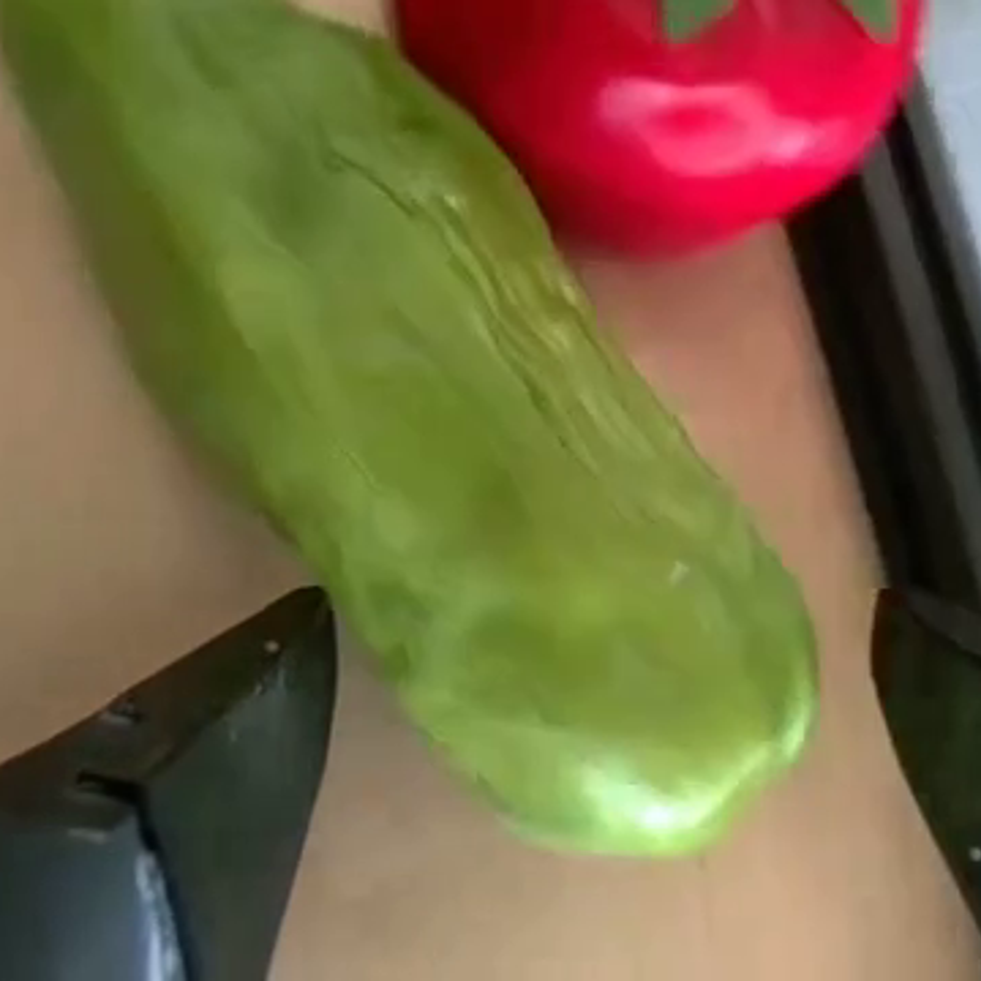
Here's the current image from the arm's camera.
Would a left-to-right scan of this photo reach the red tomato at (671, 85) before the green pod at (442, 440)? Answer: no
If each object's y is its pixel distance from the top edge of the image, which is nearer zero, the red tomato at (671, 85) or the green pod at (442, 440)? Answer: the red tomato
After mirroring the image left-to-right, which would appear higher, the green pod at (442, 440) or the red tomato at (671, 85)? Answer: the red tomato
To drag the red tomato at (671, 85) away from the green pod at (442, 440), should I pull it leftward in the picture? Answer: no
